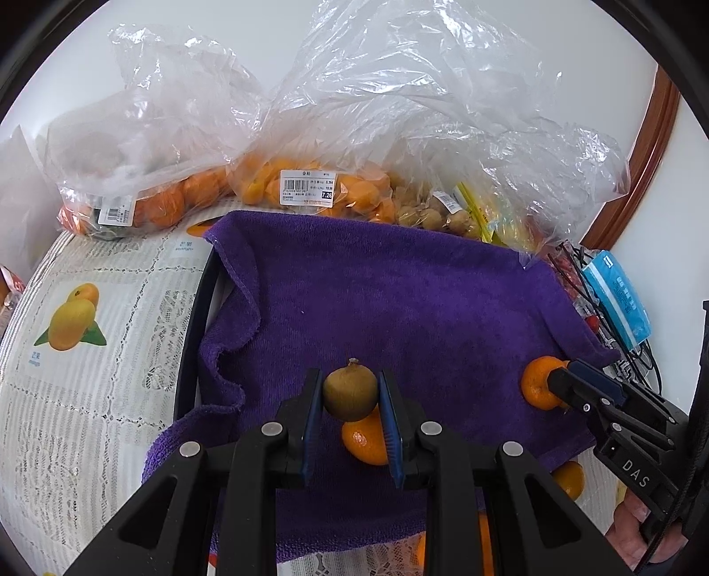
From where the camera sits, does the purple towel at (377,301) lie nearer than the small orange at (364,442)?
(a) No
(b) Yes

(a)

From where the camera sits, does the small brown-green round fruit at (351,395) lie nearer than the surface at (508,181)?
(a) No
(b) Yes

(b)

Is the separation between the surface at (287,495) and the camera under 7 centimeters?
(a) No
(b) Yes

(a)

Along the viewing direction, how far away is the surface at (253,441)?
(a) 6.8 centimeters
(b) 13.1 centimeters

(a)

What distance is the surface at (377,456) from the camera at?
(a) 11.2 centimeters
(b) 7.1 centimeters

(a)

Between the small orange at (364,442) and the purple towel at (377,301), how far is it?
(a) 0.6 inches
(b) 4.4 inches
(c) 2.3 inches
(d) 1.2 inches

(b)

